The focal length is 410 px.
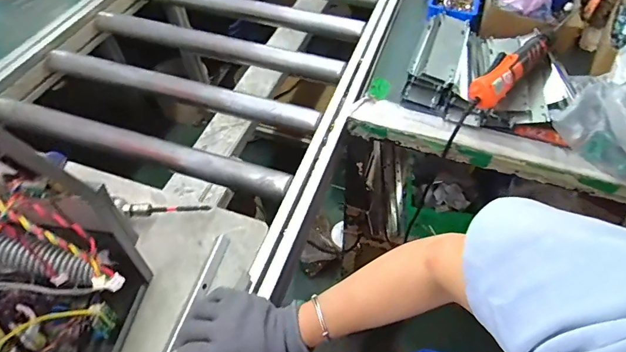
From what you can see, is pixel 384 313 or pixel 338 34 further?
pixel 338 34

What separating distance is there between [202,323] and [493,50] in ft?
2.11

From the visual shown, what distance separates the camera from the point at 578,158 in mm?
615

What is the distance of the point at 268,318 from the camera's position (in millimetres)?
491

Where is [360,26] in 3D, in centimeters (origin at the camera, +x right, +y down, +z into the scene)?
(10.9, -33.8, 89.1)

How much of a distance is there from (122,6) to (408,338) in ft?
4.07

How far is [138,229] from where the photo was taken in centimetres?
60.8

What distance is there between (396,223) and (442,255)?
604mm

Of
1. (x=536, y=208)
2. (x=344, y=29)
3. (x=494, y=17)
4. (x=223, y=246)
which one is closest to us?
(x=536, y=208)

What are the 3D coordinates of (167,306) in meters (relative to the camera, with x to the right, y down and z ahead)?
(-0.183, 0.164, 0.541)

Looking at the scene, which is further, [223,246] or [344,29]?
[344,29]

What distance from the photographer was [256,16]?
100.4cm

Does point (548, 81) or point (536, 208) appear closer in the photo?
point (536, 208)

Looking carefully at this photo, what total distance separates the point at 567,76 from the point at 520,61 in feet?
0.50

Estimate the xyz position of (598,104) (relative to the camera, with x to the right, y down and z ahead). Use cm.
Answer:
(44.8, -11.2, 60.3)

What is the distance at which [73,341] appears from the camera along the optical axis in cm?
49.5

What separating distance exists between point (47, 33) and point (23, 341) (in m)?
0.68

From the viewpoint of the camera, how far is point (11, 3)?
959mm

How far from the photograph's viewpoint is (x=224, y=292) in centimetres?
49.9

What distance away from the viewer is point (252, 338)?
0.46 m

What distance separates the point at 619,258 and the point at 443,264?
0.20 metres

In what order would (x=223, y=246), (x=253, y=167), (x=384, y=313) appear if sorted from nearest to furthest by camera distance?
(x=384, y=313), (x=223, y=246), (x=253, y=167)

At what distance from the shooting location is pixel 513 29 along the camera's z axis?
0.78 metres
